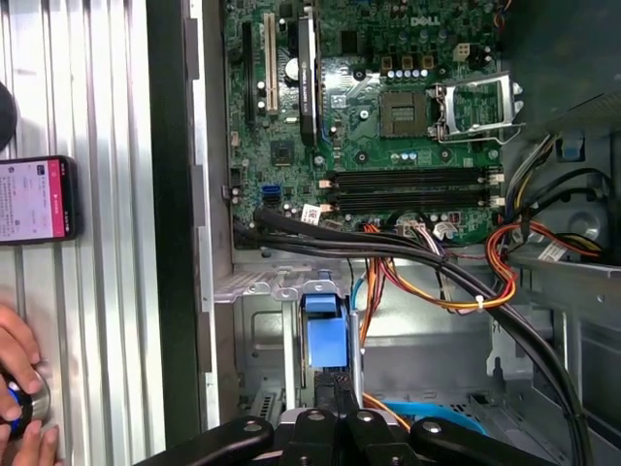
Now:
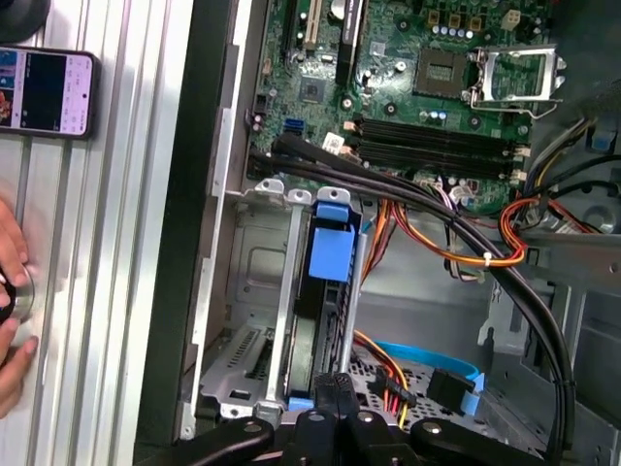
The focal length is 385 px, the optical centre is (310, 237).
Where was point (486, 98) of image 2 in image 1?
[452, 131]
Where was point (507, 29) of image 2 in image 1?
[460, 60]
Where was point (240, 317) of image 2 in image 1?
[254, 383]
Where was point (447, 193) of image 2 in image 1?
[431, 232]
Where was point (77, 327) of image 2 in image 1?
[97, 420]
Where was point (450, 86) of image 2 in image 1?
[415, 125]
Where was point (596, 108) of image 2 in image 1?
[558, 127]
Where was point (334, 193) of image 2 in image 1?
[319, 285]
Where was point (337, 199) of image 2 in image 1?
[322, 290]
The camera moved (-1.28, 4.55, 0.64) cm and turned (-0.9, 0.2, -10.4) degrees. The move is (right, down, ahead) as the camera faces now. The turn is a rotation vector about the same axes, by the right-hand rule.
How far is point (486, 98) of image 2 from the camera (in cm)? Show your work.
In image 1: (452, 131)
Lens distortion: small
Without the rotation = (452, 131) rotated by (0.9, -0.2, 10.4) degrees = (468, 152)
Disparity in y = 152 - 98 = 54 px
Pixels from centre = 152 - 237 = -85 px
Depth = (focal length * move down - pixels from centre * move ahead) / disparity = (385 * 4.55 - (-85) * 0.64) / 54 = (1751.75 - (-54.4)) / 54 = 1806.15 / 54 = 33.4 cm
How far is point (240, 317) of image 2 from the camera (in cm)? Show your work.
In image 1: (254, 383)
Lens distortion: small
Without the rotation = (254, 383) rotated by (0.9, -0.2, 10.4) degrees = (228, 364)
Disparity in y = 364 - 317 = 47 px
Pixels from centre = 364 - 237 = 127 px
Depth = (focal length * move down - pixels from centre * move ahead) / disparity = (385 * 4.55 - 127 * 0.64) / 47 = (1751.75 - 81.28) / 47 = 1670.47 / 47 = 35.5 cm
